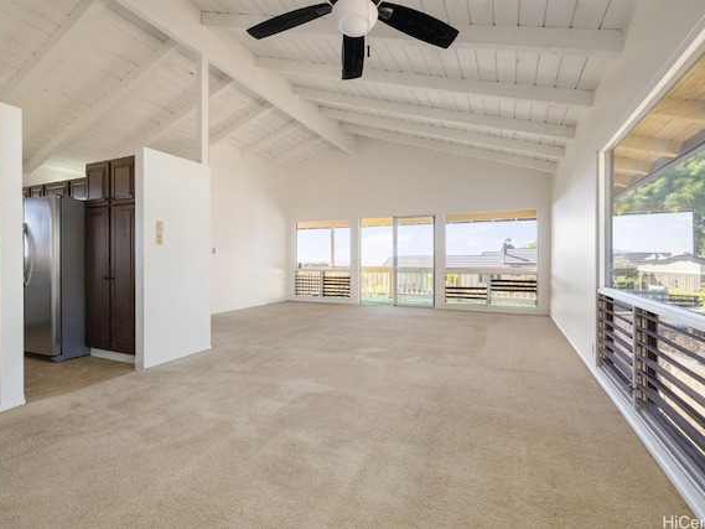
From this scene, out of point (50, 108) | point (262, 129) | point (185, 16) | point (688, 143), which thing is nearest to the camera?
point (688, 143)

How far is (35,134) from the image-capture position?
524cm

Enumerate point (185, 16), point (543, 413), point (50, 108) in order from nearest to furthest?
point (543, 413)
point (185, 16)
point (50, 108)

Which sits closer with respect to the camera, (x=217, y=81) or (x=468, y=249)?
(x=217, y=81)

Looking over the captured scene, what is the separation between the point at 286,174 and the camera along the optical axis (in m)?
8.98

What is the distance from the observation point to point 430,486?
168cm

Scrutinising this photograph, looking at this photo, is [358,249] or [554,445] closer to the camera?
[554,445]

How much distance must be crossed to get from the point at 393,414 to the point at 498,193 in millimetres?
5707

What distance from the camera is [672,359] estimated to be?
1.87 m

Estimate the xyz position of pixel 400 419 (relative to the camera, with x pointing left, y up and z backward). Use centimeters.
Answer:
(-34, -108, -237)

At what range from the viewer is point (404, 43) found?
10.8 ft

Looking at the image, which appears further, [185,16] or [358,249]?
[358,249]

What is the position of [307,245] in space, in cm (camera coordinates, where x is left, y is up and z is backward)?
(113, 48, -888)

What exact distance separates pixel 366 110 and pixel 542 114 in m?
2.98

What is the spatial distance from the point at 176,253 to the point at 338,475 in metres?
3.13

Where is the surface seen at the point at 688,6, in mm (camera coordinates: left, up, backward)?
(-1618, 1241, -1577)

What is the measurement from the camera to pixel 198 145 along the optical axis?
14.0 ft

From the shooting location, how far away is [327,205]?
335 inches

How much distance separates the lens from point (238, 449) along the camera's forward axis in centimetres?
205

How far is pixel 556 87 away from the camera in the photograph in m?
3.37

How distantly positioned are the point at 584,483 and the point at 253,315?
597 cm

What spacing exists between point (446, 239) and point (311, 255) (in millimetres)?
3424

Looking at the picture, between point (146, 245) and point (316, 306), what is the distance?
4.67 m
